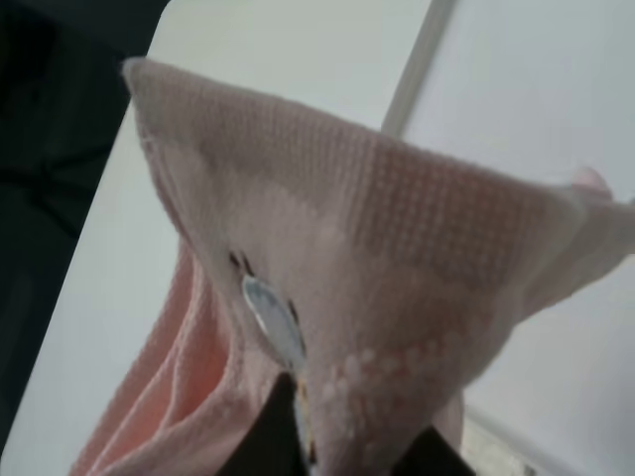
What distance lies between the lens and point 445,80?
0.360m

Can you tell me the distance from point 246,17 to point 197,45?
0.066 metres

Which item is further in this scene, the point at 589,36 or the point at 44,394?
the point at 44,394

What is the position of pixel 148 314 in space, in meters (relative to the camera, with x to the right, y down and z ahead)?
(-0.152, 0.066, 0.538)

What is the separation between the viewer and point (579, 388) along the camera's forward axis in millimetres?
285

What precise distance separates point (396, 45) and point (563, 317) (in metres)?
0.199

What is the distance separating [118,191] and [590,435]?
1.576 ft

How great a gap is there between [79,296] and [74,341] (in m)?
0.047

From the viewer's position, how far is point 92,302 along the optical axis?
2.001 ft

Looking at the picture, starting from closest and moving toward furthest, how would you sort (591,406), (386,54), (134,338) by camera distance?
(591,406), (386,54), (134,338)

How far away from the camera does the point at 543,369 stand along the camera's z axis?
298 millimetres

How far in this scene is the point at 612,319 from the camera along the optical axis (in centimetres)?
27.9

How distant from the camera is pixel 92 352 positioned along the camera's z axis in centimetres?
59.4

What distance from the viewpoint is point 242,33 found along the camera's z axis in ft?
1.643

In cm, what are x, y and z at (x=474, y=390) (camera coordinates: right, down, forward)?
(8.1, 7.9, 32.0)

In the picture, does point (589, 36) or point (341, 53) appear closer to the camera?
point (589, 36)

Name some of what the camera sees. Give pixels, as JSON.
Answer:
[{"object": "pink towel", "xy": [377, 287]}]

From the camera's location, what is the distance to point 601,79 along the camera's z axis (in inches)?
11.76
